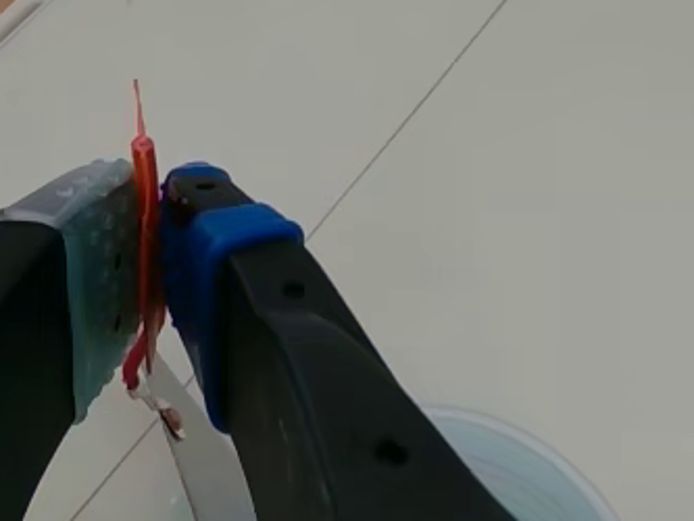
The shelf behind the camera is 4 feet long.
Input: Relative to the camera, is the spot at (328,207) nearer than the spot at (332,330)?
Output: No
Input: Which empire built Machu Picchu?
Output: The Inca Empire
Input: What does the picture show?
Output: A black gripper with blue and translucent tip covers holds a thin orange-red object above a pale surface with a dark line across it.
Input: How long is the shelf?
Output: 4 feet
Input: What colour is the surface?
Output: White
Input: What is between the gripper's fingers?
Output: A thin orange-red object is between the gripper's two fingers.
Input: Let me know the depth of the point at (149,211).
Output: 12.2 cm
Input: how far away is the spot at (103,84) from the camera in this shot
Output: 43.1 cm
